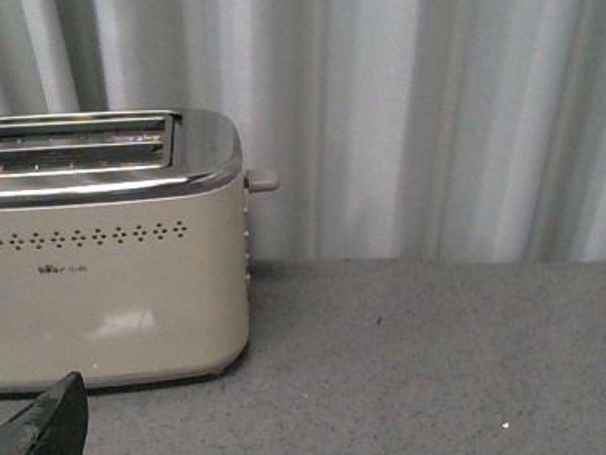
The range from the camera to the surface at <557, 383> is 0.514 meters.
As far as I can tell, the surface at <554, 189> is 0.682 meters from the camera.
Between the surface at <203, 253> and the surface at <142, 45>, the object deeper in the scene is the surface at <142, 45>.
The surface at <571, 74> is at a depth of 0.617 meters.
Of the surface at <169, 336> and the surface at <297, 264>, nearest the camera position is the surface at <169, 336>.
